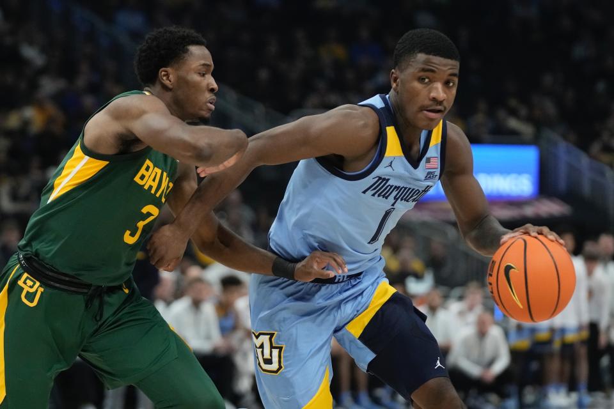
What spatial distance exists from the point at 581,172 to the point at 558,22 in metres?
6.14

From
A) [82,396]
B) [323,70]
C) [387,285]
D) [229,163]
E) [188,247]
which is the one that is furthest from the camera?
[323,70]

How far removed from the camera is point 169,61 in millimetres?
3879

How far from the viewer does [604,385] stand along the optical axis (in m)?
11.3

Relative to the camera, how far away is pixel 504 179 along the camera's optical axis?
51.7ft

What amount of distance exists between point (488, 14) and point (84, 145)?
1931cm

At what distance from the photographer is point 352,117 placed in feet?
13.2

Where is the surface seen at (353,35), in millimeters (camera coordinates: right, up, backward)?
(1001, 3654, -19141)

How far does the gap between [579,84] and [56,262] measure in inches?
741

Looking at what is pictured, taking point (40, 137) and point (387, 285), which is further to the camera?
point (40, 137)

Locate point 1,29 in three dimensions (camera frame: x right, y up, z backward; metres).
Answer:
(-4.50, 2.58, -13.05)

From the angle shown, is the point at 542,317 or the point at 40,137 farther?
the point at 40,137

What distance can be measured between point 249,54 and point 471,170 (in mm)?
12061

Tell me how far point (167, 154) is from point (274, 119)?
35.1ft

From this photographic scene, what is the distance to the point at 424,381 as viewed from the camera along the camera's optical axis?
4.16 metres

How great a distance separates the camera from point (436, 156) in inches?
168

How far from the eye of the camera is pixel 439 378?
4.18 meters

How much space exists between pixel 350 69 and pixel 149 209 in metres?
13.7

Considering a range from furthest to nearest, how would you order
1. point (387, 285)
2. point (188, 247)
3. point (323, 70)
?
point (323, 70) → point (188, 247) → point (387, 285)

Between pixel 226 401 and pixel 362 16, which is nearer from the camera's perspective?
pixel 226 401

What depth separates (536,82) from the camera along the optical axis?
67.2ft

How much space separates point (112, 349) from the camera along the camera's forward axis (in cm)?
390

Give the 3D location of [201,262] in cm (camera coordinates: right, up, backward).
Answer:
(-127, -69, -1064)
